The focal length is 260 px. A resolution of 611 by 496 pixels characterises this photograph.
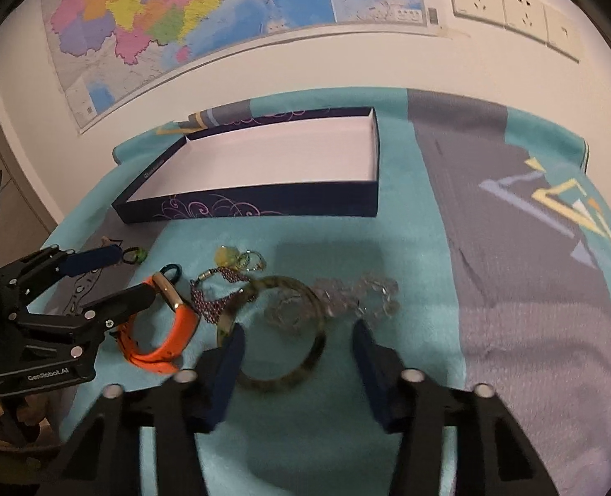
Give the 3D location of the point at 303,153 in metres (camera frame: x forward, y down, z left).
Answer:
(0.275, -0.108, 0.002)

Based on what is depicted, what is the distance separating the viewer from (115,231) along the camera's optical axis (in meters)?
0.255

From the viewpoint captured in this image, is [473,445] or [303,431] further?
[303,431]

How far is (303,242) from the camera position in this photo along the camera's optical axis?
18.0 cm

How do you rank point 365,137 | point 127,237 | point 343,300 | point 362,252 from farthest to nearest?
point 365,137 > point 127,237 > point 362,252 > point 343,300

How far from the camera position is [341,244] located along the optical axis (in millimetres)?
172

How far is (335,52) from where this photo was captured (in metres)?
0.300

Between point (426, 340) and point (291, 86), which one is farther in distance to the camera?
point (291, 86)

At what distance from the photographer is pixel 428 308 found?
0.127m

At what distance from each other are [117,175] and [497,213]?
635mm

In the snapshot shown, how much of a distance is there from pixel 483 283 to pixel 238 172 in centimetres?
25.7

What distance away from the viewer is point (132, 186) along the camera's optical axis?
0.885 ft

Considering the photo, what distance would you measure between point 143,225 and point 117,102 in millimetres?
462

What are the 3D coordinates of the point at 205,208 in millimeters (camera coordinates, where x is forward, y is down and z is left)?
(214, -37, 89)

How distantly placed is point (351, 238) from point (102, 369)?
0.696ft

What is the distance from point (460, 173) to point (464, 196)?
1.55 inches

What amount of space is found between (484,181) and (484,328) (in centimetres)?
15.7

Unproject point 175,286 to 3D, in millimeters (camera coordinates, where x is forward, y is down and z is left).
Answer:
(174, 28, 99)

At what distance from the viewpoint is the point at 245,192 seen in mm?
191

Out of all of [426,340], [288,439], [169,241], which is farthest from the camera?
[169,241]

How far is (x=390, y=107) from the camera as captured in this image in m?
0.327

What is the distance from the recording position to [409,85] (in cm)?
30.7

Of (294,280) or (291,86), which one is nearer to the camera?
(294,280)
